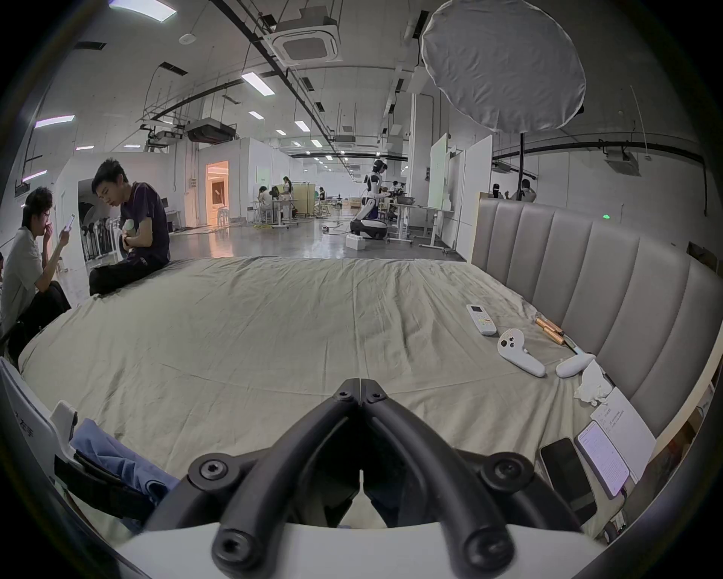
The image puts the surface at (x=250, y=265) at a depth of 0.8 m.
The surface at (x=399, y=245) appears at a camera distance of 3.7 m.
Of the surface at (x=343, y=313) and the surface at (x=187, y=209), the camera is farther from the surface at (x=187, y=209).
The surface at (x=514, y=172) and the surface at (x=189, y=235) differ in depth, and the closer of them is the surface at (x=189, y=235).
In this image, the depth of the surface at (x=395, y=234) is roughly 4.4 m.
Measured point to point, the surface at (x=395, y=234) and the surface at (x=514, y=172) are 6.9 m apart.
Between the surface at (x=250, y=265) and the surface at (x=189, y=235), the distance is 6.0 m.
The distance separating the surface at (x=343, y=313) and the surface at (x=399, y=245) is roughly 3.3 m.
